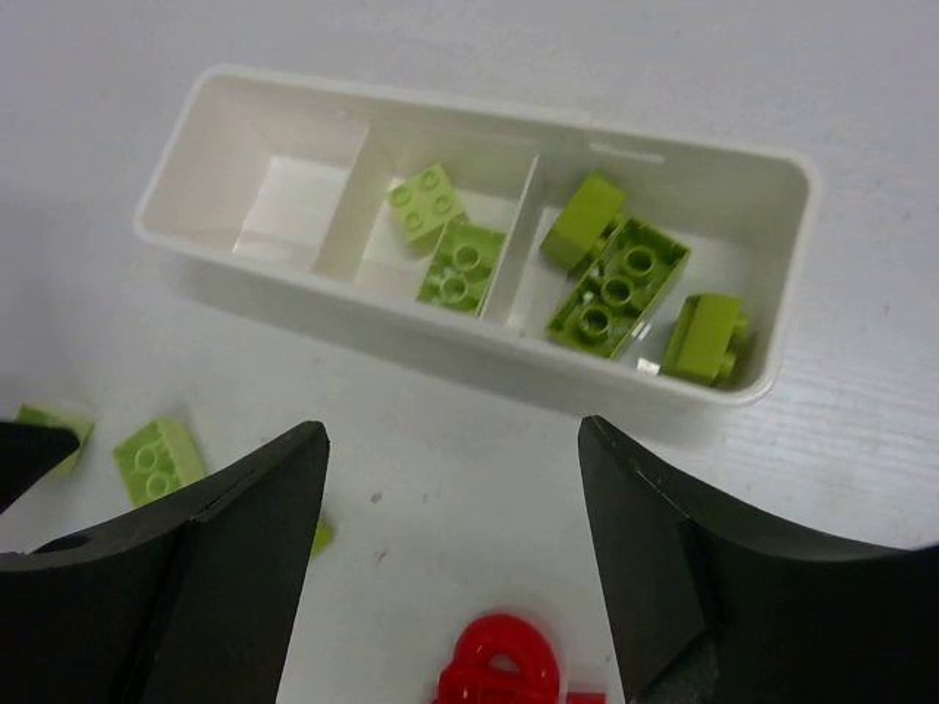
On which side, left or right, of the fingers is the round red lego at 499,668? Answer: right
For this image, determine the depth of the round red lego at 499,668. Roughly is fine. Answer: 24 cm
